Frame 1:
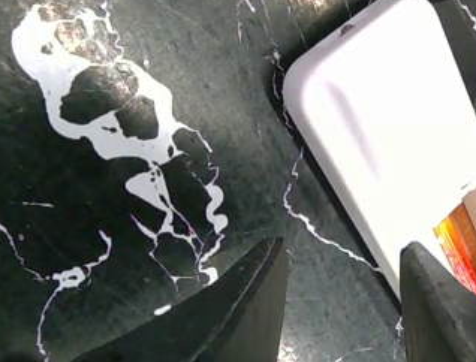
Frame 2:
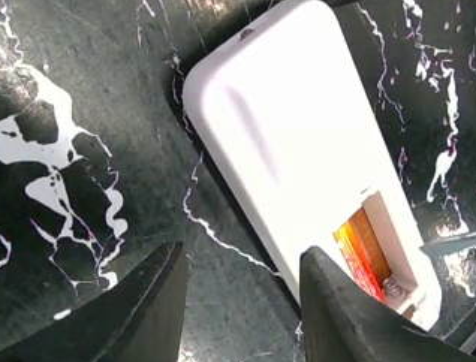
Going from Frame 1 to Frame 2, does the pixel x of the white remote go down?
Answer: yes
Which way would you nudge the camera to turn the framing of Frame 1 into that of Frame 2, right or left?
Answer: right
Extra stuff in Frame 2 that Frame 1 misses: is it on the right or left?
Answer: right
